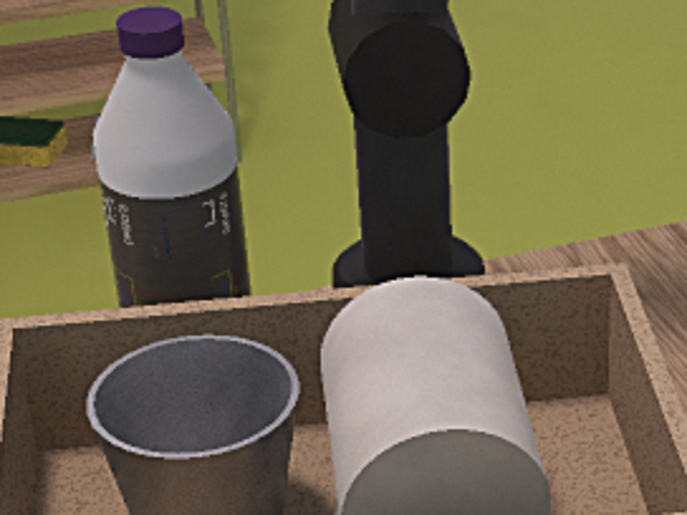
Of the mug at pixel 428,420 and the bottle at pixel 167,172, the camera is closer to the mug.
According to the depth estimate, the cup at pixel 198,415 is 870 millimeters from the camera.
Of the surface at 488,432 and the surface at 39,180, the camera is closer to the surface at 488,432.
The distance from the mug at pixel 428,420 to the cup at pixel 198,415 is 169 millimeters.
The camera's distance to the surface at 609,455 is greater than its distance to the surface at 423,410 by 144 millimeters.
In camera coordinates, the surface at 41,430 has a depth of 910 millimeters.
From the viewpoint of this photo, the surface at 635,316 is 857 millimeters away.
